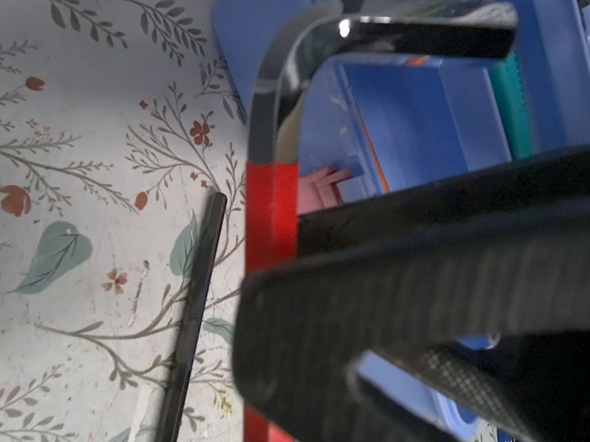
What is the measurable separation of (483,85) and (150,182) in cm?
18.8

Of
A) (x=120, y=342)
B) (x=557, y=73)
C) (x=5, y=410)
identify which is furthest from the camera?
(x=557, y=73)

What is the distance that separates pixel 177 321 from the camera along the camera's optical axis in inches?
7.97

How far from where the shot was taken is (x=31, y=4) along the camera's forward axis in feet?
0.589

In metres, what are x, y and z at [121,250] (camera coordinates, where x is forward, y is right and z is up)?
(0.189, -0.079, -0.013)

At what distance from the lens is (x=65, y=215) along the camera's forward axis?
0.175m

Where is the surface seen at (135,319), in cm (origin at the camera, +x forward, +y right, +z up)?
(18.8, -7.3, -4.2)

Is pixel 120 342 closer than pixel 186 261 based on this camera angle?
Yes

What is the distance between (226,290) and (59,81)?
12.0cm

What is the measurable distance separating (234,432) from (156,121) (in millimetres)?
153

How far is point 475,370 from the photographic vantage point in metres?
0.103

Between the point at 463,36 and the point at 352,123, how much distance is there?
0.114m

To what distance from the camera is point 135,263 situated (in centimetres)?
19.3

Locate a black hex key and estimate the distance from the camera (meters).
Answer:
(181, 373), 0.198 meters

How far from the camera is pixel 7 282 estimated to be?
0.512 feet

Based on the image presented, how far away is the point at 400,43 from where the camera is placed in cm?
8.5

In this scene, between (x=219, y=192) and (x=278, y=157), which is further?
(x=219, y=192)

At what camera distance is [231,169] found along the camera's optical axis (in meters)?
0.242
